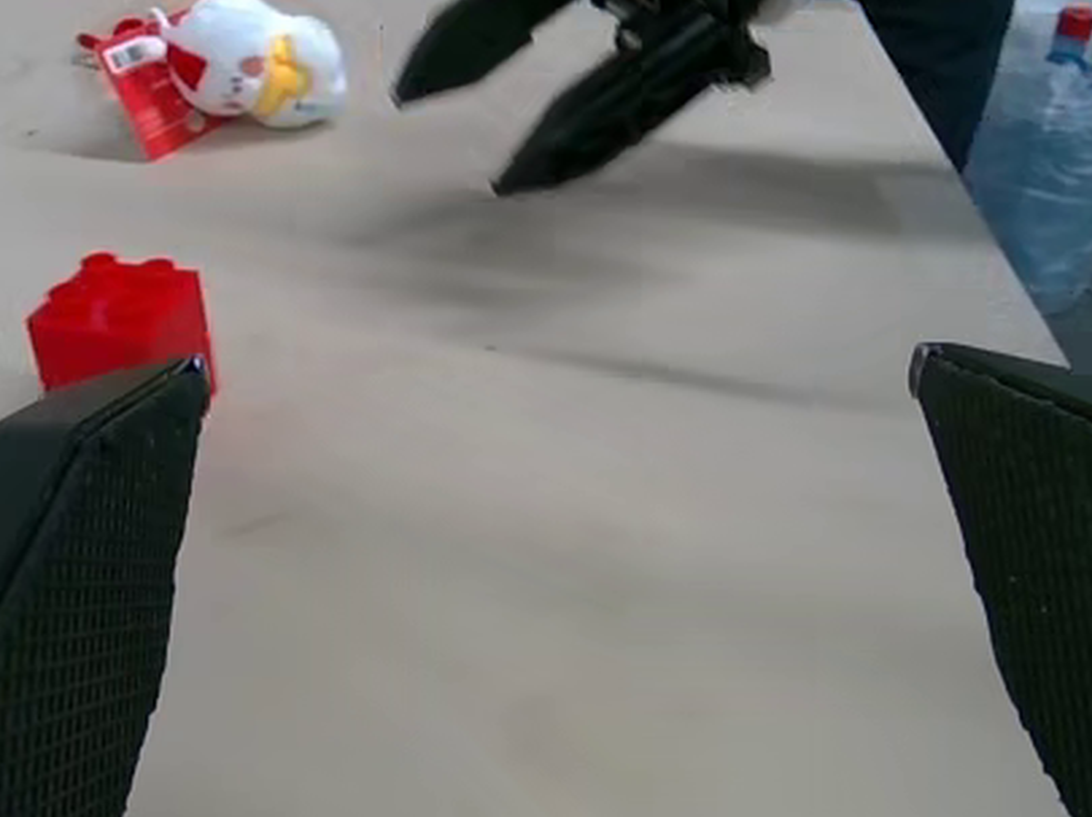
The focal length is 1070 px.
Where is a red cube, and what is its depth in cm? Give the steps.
Pixel: (119, 316)
Opposite edges: (28, 321), (206, 324)
Apparent size = sqrt((206 - 28)^2 + (324 - 321)^2) = 178 px
Real size ≈ 4.1 cm
Depth = focal length * real size / apparent size = 1070 * 4.1 / 178 = 24.6 cm
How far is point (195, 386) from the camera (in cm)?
9.6
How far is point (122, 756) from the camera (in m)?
0.076
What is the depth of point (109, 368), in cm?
25.1
